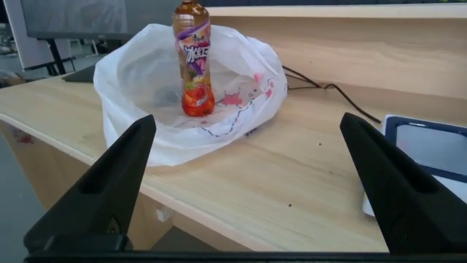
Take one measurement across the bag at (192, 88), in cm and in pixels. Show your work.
True size ≈ 31.8 cm
Edge pixels: (102, 107), (282, 70)
Size in the image = √((282 − 102)² + (107 − 70)²) = 184 px
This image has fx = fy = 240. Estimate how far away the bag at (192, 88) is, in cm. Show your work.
Depth = focal length × true size / size in the image = 240 × 31.8 / 184 = 41.5 cm
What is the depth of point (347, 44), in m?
0.566
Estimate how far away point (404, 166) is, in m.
0.084
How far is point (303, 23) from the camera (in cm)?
58.2
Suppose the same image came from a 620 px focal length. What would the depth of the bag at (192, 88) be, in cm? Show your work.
Depth = focal length × true size / size in the image = 620 × 31.8 / 184 = 107.2 cm
